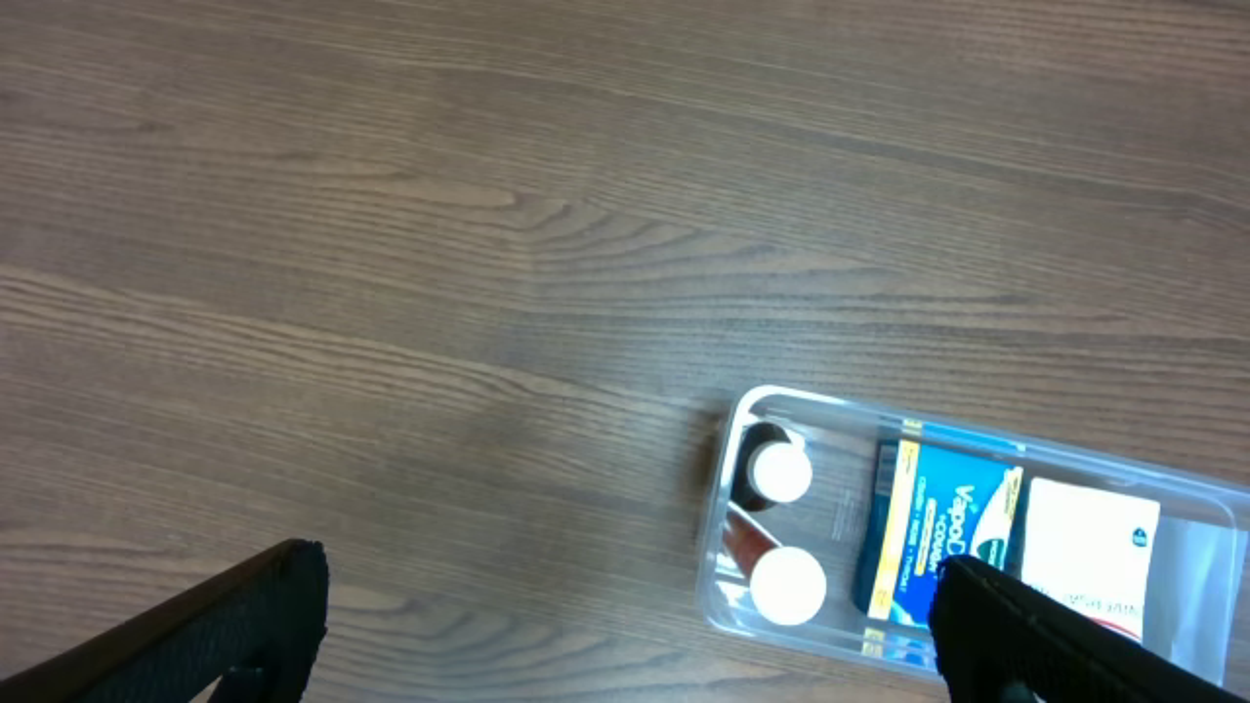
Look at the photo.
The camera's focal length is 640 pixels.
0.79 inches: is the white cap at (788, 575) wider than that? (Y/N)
Y.
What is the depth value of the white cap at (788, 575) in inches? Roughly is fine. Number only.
11
